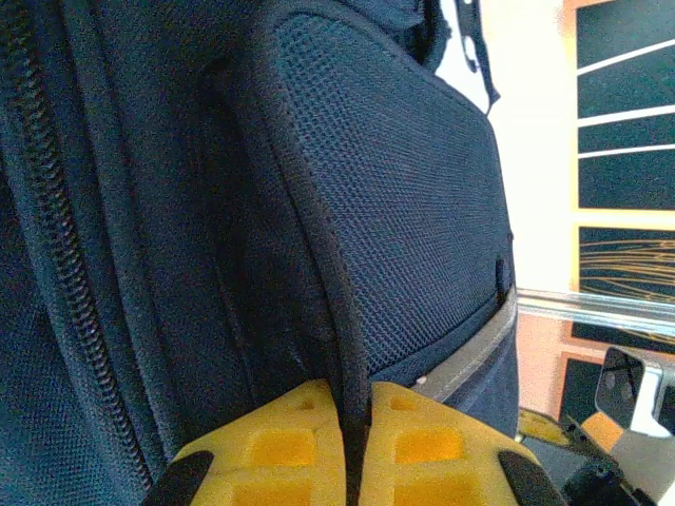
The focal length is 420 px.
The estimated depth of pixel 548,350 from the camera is 80.2 cm.
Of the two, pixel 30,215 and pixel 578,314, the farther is pixel 578,314.
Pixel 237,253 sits 9.6 cm from the camera.
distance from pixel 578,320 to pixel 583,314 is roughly 1.6 cm
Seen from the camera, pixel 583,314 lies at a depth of 79.8 cm.
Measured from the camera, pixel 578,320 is 80.5 cm away.
